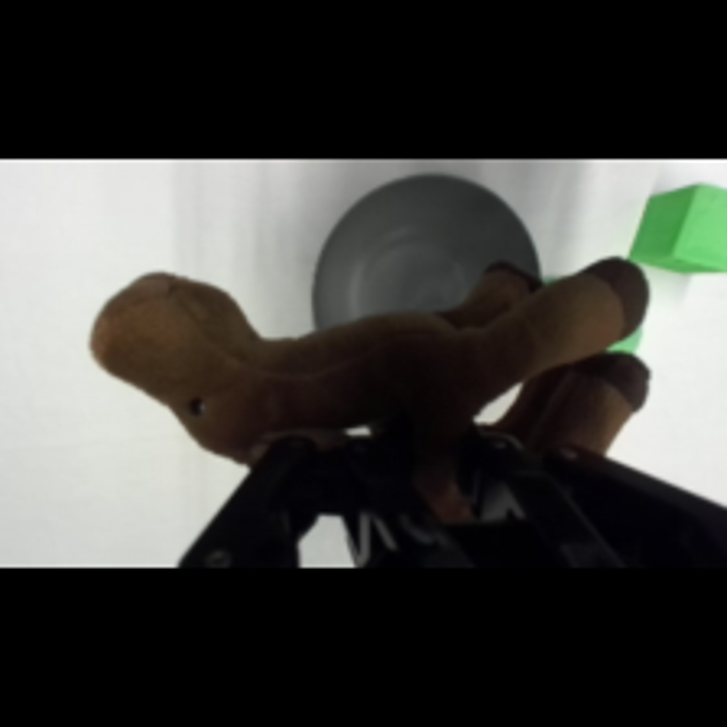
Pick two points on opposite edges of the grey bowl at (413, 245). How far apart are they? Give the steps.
Real size: about 15.8 cm
Opposite edges: (319, 261), (524, 228)
Size in the image = sqrt((524 - 319)^2 + (261 - 228)^2) = 208 px
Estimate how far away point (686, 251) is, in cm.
30.9
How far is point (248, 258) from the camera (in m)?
0.348
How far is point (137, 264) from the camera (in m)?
0.347
